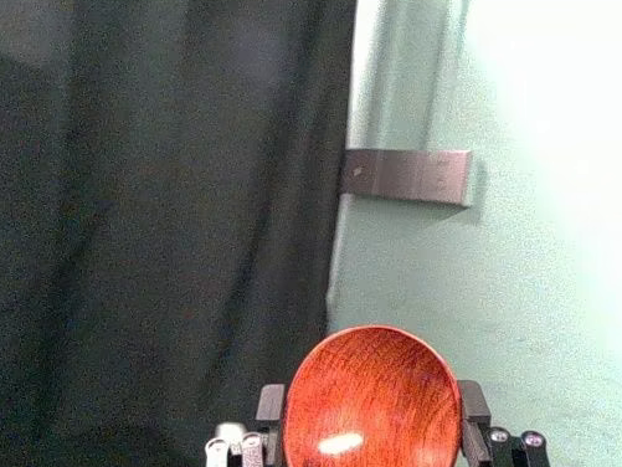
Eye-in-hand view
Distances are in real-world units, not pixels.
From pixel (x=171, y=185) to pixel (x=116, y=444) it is 45.0 cm.
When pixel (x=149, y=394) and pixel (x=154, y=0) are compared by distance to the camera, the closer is pixel (x=154, y=0).
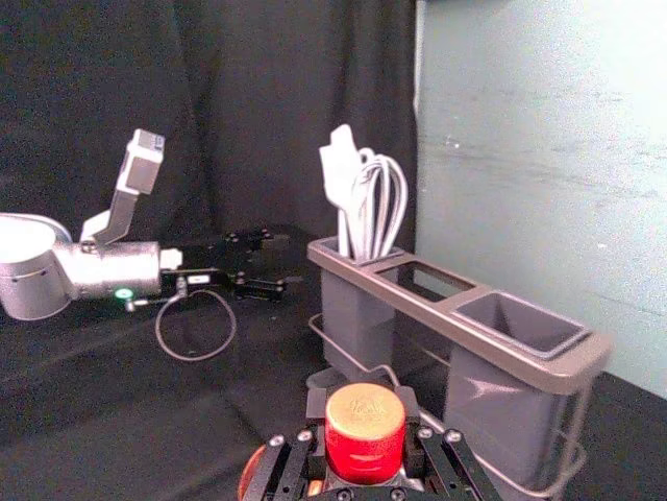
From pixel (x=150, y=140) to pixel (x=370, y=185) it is 19.3 cm.
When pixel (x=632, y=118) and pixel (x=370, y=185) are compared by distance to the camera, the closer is pixel (x=370, y=185).
